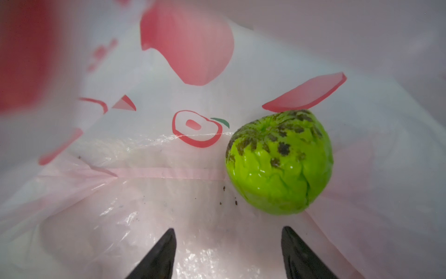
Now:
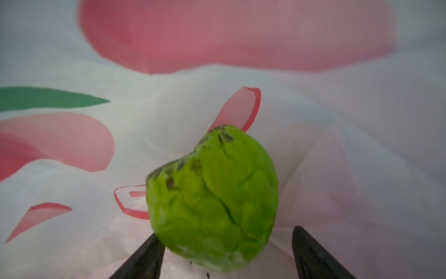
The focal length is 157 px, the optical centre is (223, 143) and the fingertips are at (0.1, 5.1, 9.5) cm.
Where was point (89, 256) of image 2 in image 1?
[132, 155]
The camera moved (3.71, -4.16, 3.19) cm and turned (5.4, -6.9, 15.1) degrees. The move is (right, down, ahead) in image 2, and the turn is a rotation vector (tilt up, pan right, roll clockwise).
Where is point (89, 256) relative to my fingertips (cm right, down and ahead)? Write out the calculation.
Match in image 1: (132, 155)
Lens distortion: small, but non-square pixels can throw off triangulation
Depth ~ 15.0 cm
Right of the camera ~ -13.0 cm
Down from the camera ~ 10.2 cm
Offset = (right, down, depth) - fingertips = (-13.0, 10.2, 15.0) - (0.1, 5.1, 9.5) = (-13.1, 5.1, 5.5) cm
Between the fingers? no
